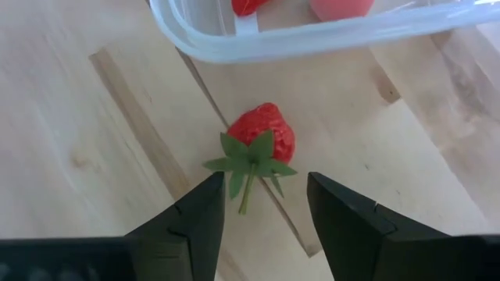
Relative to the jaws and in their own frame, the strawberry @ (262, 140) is 0.4 centimeters to the left, 1.6 centimeters up and 1.0 centimeters forward.
